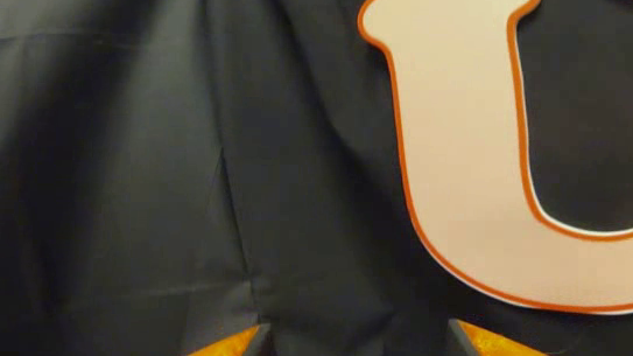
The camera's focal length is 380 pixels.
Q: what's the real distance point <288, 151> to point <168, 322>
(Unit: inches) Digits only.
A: 11.8
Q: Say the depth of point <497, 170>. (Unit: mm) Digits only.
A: 250
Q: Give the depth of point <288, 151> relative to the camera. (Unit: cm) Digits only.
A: 45.9
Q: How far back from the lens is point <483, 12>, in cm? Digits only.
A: 22.6
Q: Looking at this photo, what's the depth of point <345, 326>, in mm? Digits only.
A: 455
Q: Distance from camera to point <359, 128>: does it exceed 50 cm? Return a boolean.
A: false
